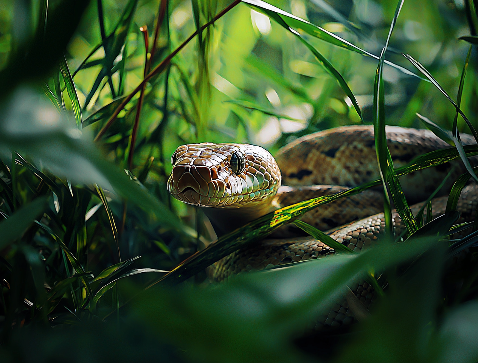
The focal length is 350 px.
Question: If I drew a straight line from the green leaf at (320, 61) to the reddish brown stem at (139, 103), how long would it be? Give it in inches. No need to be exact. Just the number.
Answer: 3

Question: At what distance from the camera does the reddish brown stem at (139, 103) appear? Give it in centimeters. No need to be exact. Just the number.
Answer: 15

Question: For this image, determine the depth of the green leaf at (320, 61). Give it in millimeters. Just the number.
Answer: 137

